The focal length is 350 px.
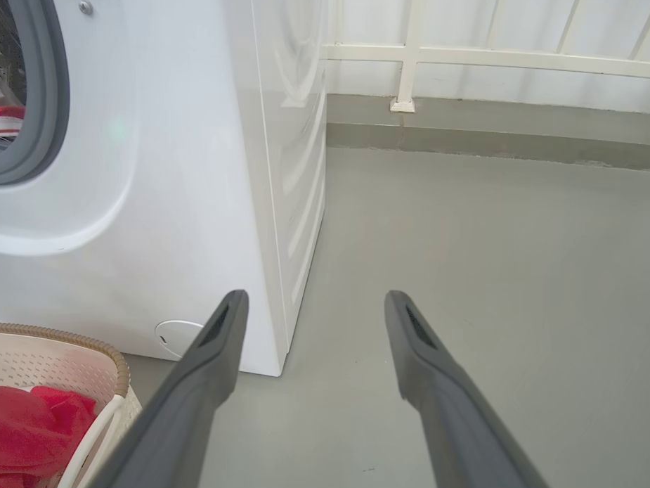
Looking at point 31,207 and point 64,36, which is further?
point 31,207

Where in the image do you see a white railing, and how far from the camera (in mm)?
(488, 59), 908 mm

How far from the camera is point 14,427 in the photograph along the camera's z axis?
320 millimetres

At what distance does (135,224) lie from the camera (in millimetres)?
300

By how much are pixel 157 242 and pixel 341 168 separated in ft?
2.18

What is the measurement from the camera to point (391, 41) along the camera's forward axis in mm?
941

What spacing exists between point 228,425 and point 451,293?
40.3 cm

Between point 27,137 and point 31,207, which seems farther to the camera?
point 31,207

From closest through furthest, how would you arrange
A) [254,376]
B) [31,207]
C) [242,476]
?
[31,207] → [242,476] → [254,376]

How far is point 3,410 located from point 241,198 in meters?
0.34

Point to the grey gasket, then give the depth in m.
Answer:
(50,132), 0.265 m

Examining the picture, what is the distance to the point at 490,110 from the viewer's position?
1046 mm

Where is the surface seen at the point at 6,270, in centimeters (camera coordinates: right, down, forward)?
(-37.8, 3.1, 38.0)

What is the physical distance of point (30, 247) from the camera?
13.98 inches

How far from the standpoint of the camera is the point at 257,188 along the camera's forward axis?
0.883ft

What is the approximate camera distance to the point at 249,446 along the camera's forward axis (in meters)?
0.41

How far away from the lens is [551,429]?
43.2cm

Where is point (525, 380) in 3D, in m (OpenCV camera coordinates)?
(0.273, 0.185, 0.482)

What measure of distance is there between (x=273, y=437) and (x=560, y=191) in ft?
2.72
